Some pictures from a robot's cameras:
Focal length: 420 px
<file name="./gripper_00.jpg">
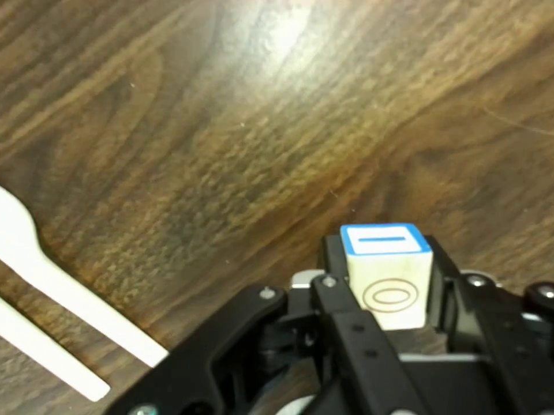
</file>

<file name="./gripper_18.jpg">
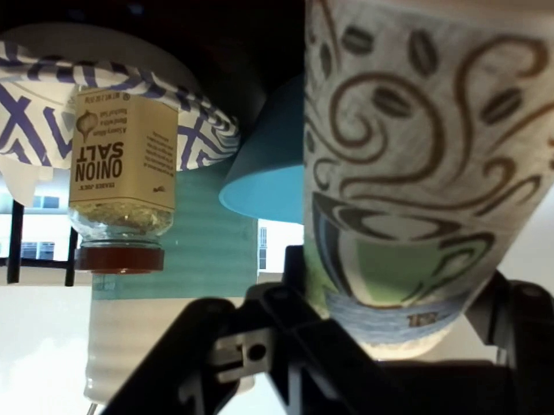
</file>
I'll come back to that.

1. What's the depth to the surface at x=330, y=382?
8.1 centimeters
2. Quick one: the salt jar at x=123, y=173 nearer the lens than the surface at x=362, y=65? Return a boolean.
false
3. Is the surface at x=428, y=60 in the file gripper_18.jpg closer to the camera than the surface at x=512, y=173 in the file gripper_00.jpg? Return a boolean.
true
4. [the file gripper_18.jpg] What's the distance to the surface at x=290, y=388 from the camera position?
10.7 centimeters
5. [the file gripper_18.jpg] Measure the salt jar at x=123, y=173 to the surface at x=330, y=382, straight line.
16.9 centimeters
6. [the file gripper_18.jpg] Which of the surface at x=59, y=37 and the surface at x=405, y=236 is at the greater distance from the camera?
the surface at x=59, y=37
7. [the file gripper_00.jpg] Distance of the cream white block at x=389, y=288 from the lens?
14.4 centimeters
